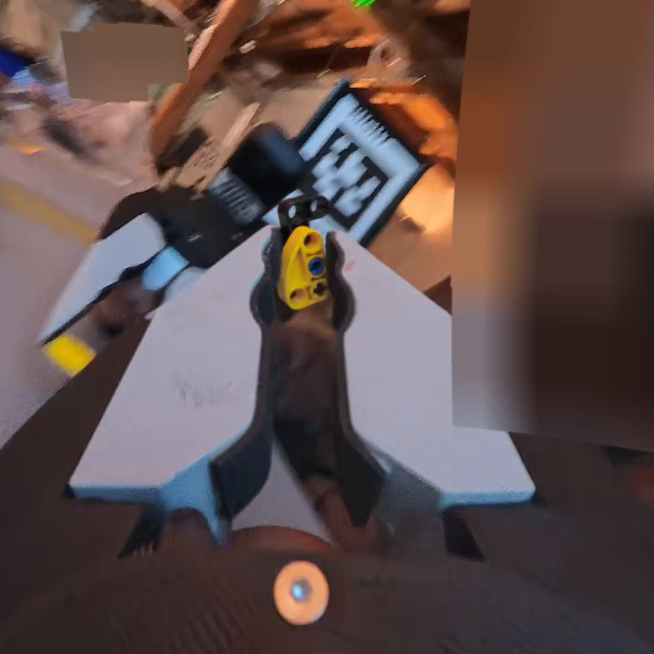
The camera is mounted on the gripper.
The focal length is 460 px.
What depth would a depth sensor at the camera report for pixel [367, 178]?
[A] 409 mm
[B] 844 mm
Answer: B
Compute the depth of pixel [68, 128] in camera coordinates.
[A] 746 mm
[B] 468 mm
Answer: A
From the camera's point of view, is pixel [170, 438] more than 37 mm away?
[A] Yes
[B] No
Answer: A
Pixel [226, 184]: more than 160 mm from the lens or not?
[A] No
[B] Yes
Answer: B
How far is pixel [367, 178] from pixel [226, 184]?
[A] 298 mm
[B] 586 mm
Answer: B
